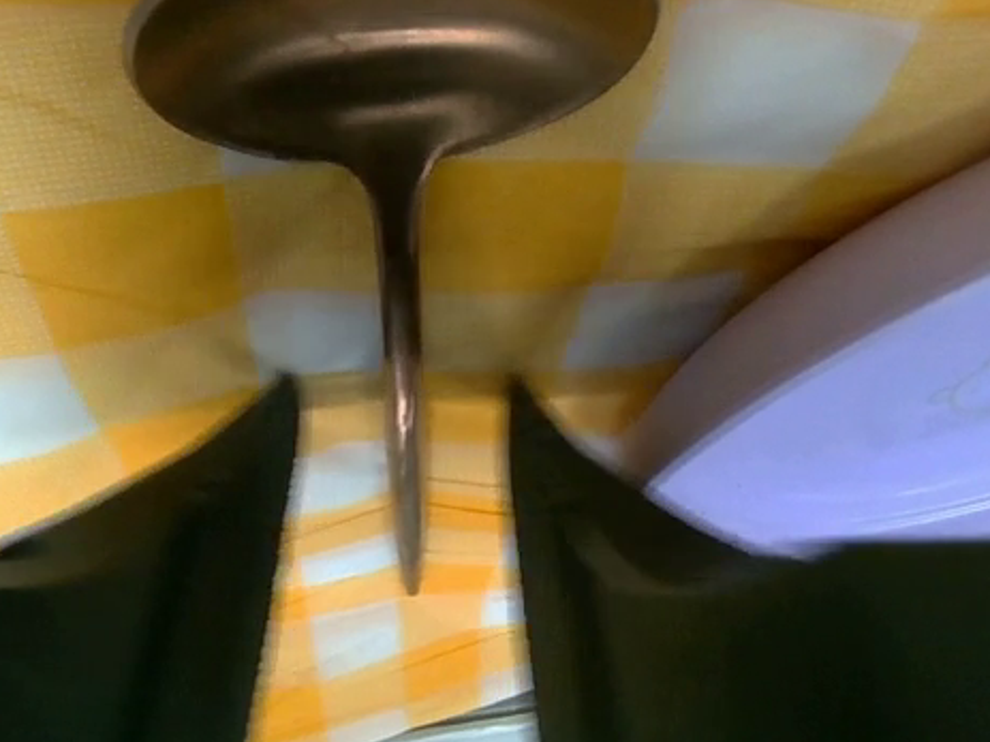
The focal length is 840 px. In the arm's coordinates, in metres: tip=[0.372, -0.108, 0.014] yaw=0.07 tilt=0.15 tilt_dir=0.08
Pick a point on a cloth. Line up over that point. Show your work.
Cloth: at (18, 287)
Going straight down, the gripper lands at: (395, 388)
Offset right in the picture ~ -0.048 m
Offset up in the picture ~ 0.045 m
Picture right, in the arm's axes = (cos(yaw), sin(yaw)) = (cos(0.07), sin(0.07)) = (0.998, 0.070)
Picture up, in the arm's axes = (-sin(yaw), cos(yaw)) = (-0.070, 0.998)
Move = offset right * picture right + offset up * picture up = -0.048 * (0.998, 0.070) + 0.045 * (-0.070, 0.998) = (-0.051, 0.042) m
Target = tip + move = (0.372, -0.108) + (-0.051, 0.042) = (0.321, -0.066) m
Distance to move = sqrt((-0.051)**2 + 0.042**2) = 0.066 m
Lined up already (within 0.02 m)? 0.066 >= 0.02, so no
